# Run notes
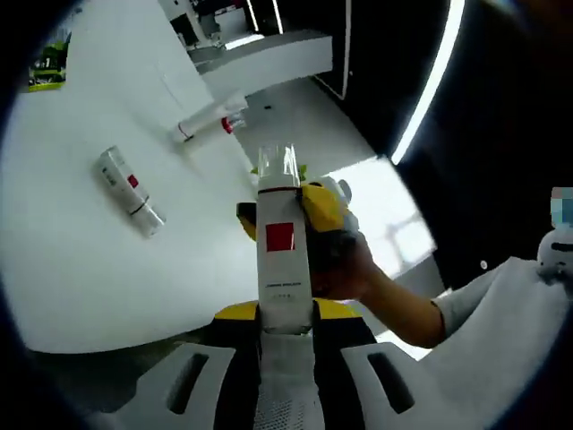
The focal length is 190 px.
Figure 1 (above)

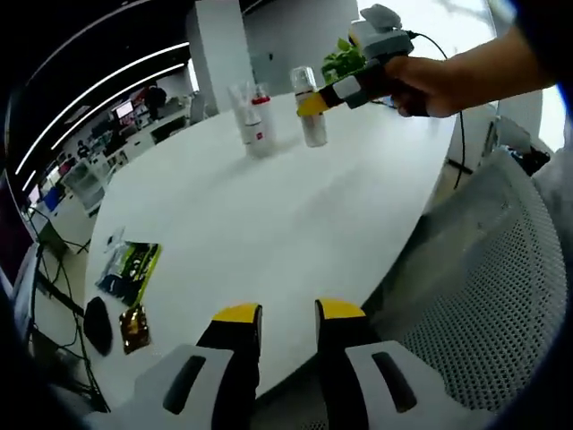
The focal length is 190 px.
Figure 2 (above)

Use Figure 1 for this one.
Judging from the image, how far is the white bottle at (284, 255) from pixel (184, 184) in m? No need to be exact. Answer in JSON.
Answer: {"answer_m": 0.3}
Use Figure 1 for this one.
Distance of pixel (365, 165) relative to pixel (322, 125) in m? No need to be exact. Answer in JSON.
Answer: {"answer_m": 1.0}
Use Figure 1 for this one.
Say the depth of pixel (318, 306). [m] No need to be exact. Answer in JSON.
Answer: {"answer_m": 0.1}
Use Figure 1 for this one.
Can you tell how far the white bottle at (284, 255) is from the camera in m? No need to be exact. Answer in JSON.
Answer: {"answer_m": 0.1}
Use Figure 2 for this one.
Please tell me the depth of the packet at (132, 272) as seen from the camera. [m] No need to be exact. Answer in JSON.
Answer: {"answer_m": 0.2}
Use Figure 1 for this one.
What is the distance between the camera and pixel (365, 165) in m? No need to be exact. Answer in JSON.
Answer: {"answer_m": 2.6}
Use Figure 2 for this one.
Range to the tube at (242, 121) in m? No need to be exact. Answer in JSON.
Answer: {"answer_m": 0.4}
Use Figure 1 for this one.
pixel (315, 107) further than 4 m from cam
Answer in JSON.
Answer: {"answer": false}
